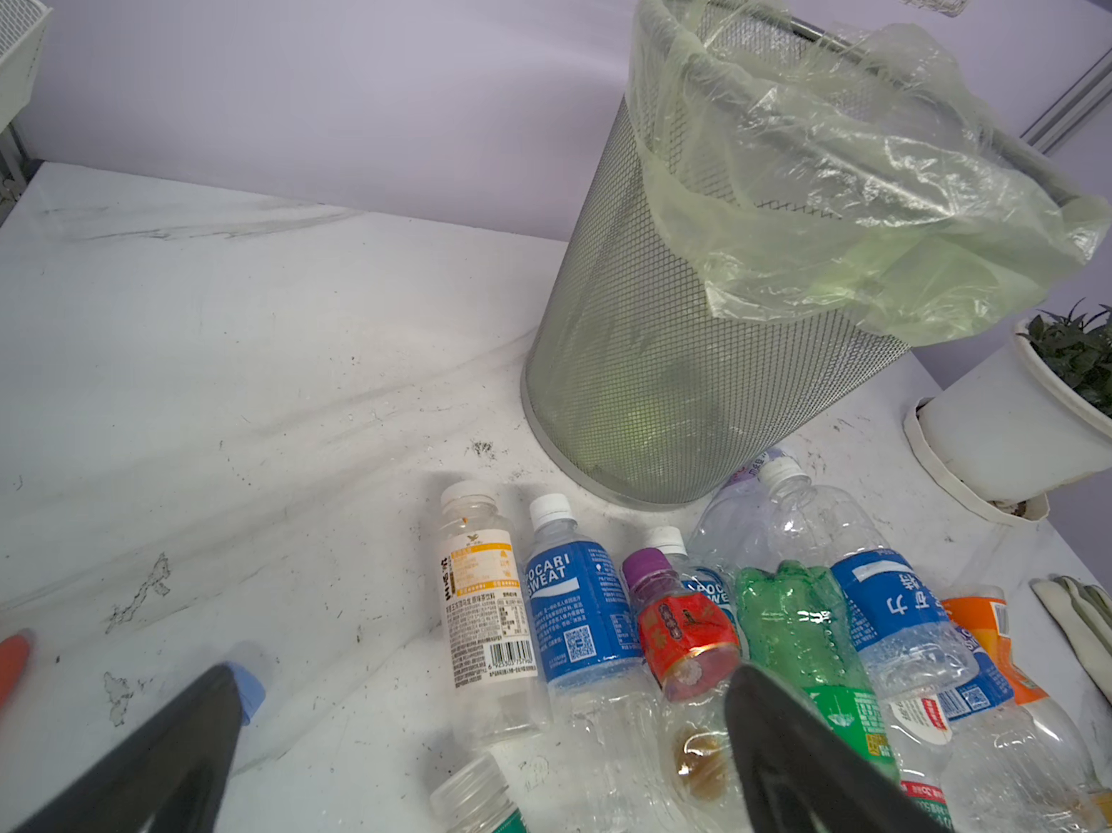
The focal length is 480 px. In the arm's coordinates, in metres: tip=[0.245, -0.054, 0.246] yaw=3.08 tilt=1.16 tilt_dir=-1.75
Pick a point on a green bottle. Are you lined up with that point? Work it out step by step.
Green bottle: pixel (792, 622)
Going straight down, the gripper lands at: (377, 787)
Gap right in the picture ≈ 0.230 m
Gap up in the picture ≈ 0.071 m
Picture right, in the arm's axes = (cos(yaw), sin(yaw)) = (cos(3.08), sin(3.08)) = (-0.998, 0.062)
Picture up, in the arm's axes = (-sin(yaw), cos(yaw)) = (-0.062, -0.998)
Move = gap right × picture right + gap up × picture up = 0.230 × (-0.998, 0.062) + 0.071 × (-0.062, -0.998) = (-0.234, -0.057) m
Target = tip + move = (0.245, -0.054) + (-0.234, -0.057) = (0.011, -0.111) m
Length of the move = √((-0.234)² + (-0.057)²) = 0.241 m
Lined up (within 0.02 m)? 0.241 ≥ 0.02, so no
